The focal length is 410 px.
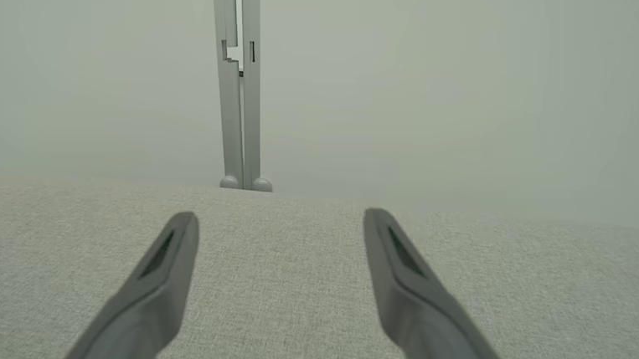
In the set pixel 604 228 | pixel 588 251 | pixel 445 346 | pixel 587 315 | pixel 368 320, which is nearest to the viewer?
pixel 445 346

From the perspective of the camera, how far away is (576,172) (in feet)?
2.59

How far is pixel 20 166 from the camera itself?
860 millimetres

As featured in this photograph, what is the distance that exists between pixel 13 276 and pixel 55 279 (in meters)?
0.04

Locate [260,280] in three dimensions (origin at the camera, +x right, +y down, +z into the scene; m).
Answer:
(-0.047, 0.082, 0.329)

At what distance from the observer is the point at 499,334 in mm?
302

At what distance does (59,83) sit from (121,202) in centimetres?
50.3

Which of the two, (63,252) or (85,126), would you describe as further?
(85,126)

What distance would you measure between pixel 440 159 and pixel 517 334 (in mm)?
517

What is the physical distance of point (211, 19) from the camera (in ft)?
2.35

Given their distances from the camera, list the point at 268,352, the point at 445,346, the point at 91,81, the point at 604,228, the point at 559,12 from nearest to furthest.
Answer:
the point at 445,346, the point at 268,352, the point at 604,228, the point at 559,12, the point at 91,81

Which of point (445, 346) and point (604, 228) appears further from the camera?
point (604, 228)

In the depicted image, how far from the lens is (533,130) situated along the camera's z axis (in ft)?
2.50

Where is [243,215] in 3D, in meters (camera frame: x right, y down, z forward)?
(-0.081, 0.039, 0.433)

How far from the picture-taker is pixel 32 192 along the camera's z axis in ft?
1.48

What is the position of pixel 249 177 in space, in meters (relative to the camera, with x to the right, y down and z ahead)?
(-0.142, -0.002, 0.837)

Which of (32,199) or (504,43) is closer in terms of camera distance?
(32,199)

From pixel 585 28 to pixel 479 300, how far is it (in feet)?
1.85

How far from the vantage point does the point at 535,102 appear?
743 millimetres

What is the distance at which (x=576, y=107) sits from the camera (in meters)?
0.74

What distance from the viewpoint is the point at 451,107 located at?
755 mm

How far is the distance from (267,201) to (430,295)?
405 mm
